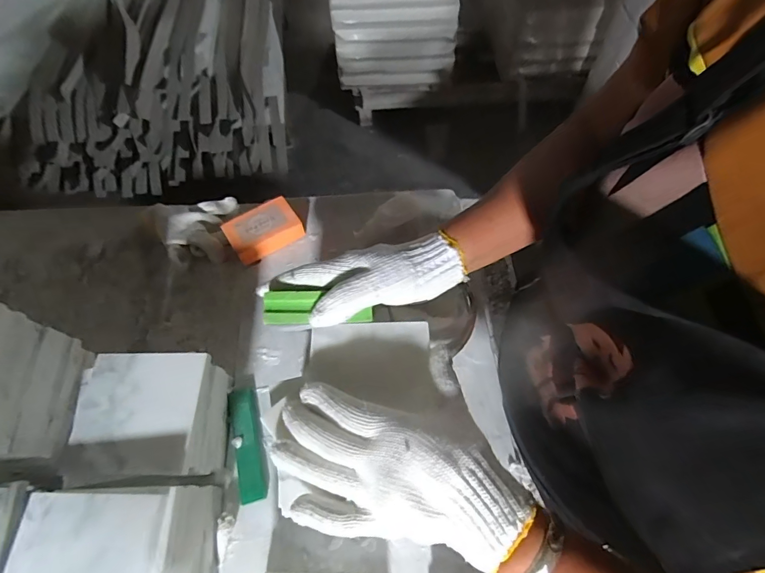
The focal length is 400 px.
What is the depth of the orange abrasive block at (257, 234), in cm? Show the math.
Edge pixels: (231, 247), (295, 212)
Real size ≈ 10.0 cm
Apparent size = √((295 - 231)² + (247 - 212)²) = 73 px
Distance = focal length × real size / apparent size = 400 × 10.0 / 73 = 54.8 cm
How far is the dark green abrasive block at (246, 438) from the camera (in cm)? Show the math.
Edge pixels: (239, 388), (256, 501)
Real size ≈ 12.1 cm
Apparent size = √((256 - 239)² + (501 - 388)²) = 114 px
Distance = focal length × real size / apparent size = 400 × 12.1 / 114 = 42.5 cm
